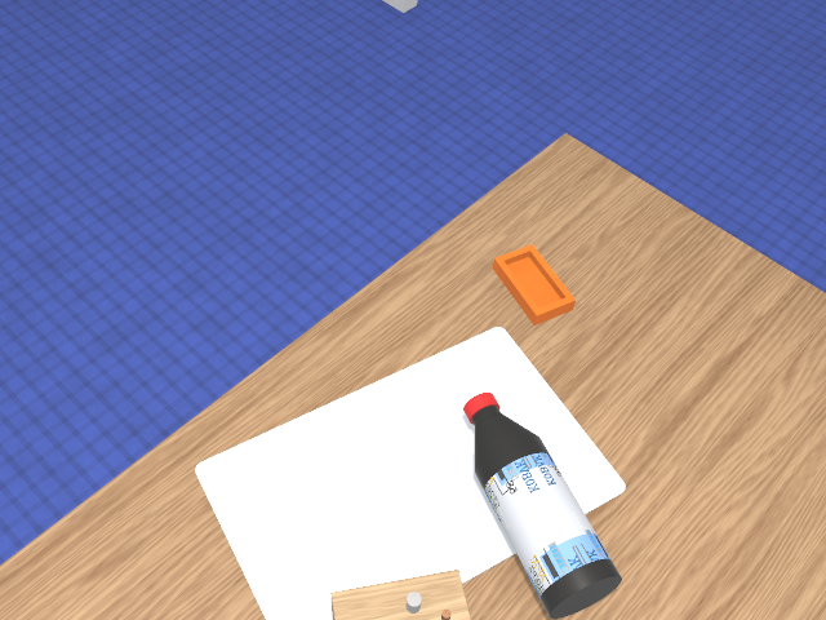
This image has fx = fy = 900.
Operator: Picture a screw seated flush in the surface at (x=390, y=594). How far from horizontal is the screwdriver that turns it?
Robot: 90°
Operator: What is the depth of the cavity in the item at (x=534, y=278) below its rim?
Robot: 9 millimetres
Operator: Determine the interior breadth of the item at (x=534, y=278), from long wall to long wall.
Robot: 32 millimetres
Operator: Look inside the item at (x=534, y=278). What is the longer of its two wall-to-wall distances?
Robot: 69 millimetres
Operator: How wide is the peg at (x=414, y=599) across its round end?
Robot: 11 millimetres
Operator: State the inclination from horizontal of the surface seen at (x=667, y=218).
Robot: 0°
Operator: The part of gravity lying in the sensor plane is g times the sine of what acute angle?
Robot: 38°
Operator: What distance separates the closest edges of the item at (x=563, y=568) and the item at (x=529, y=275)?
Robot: 119 millimetres
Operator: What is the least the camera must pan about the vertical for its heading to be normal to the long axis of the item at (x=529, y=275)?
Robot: 63°
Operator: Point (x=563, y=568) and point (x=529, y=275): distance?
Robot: 339 millimetres
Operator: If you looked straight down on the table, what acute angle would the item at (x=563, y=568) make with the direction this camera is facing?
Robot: 27°
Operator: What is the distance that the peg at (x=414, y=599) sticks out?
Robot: 14 millimetres
